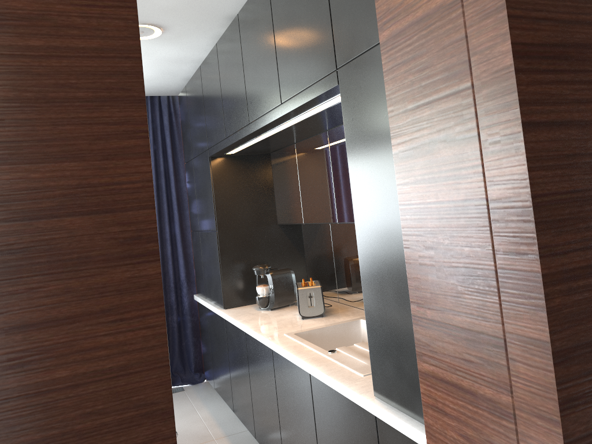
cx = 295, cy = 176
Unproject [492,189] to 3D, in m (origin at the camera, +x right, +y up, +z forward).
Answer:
(0.39, -0.03, 1.00)

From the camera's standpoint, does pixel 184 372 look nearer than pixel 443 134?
No

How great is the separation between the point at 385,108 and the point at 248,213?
2362 millimetres

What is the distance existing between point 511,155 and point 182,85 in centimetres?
368

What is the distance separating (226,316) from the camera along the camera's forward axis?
3474mm

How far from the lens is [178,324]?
14.8 ft

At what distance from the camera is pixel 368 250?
1.73 metres

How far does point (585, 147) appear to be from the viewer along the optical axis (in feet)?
3.23

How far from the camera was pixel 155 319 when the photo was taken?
65cm

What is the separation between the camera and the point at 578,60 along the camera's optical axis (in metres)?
1.00

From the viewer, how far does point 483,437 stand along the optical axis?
42.6 inches

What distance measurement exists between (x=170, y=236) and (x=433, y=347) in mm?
3609

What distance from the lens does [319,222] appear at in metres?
3.19

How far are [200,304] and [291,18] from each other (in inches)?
116

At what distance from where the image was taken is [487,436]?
1.07 meters

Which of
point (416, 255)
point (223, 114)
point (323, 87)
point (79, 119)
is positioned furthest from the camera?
point (223, 114)

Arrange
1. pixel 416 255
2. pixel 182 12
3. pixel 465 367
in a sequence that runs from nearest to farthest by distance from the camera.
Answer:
pixel 465 367 < pixel 416 255 < pixel 182 12

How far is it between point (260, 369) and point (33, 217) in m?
2.59

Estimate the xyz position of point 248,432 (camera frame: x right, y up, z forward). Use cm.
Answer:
(-31, -168, 336)

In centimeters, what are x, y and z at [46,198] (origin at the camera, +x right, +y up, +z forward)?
(-30, -3, 62)

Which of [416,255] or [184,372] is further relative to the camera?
[184,372]

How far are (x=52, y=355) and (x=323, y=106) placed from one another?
1741mm
